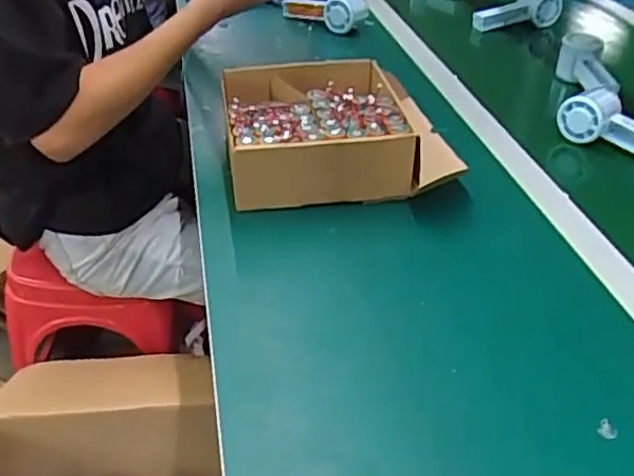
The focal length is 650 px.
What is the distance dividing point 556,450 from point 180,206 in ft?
2.273

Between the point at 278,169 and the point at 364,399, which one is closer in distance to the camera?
the point at 364,399

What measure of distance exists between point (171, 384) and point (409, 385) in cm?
51.9

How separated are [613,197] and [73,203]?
71.5 centimetres

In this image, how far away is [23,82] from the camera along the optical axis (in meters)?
0.677

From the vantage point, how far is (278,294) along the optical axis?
1.832 ft

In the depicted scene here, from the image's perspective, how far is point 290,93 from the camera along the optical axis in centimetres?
71.8

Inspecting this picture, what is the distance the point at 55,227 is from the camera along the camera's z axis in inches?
36.07

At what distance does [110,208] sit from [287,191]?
1.272ft

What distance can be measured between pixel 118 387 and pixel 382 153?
1.716 feet

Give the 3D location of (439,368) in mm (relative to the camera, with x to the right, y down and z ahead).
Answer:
(94, 99, 499)

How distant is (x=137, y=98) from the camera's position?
707 mm

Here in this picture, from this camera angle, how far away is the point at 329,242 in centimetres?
62.1

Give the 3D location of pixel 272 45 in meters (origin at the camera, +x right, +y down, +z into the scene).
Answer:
(-0.070, -0.303, 1.026)

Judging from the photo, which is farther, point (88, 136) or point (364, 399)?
point (88, 136)

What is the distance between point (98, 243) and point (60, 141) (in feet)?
0.839

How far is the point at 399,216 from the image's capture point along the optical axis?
0.659 m

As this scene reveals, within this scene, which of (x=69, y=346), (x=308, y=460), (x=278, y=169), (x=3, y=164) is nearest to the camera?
(x=308, y=460)

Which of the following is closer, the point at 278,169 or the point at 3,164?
the point at 278,169

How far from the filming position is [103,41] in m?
0.809

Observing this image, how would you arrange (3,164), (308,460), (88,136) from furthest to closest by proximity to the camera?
(3,164)
(88,136)
(308,460)

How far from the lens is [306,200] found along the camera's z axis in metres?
0.665

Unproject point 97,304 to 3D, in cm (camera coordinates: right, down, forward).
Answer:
(-33.8, 10.3, 101.3)
